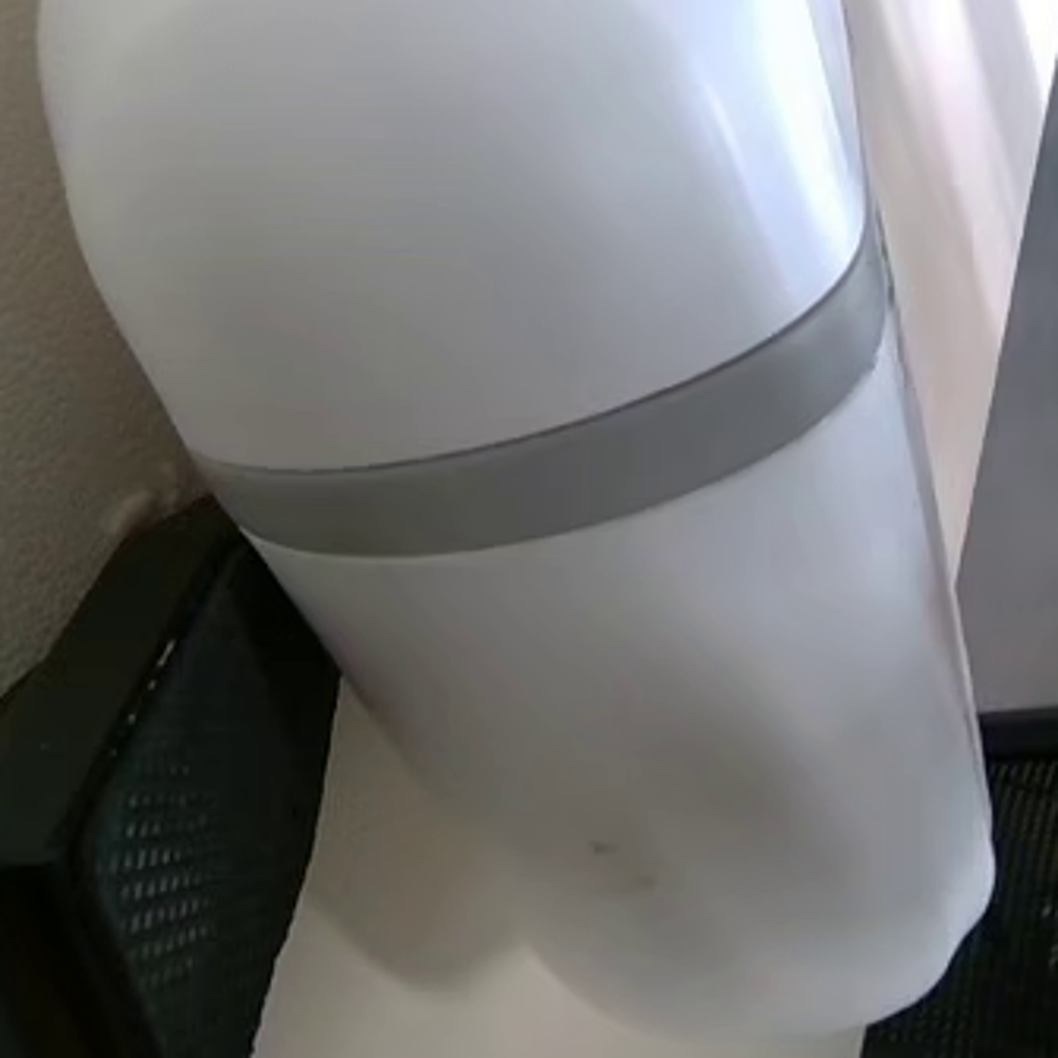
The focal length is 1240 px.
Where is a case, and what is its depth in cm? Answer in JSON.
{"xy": [514, 316], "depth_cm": 6.2}
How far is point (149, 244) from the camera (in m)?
0.062
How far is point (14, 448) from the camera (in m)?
0.079
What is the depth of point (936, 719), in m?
0.089
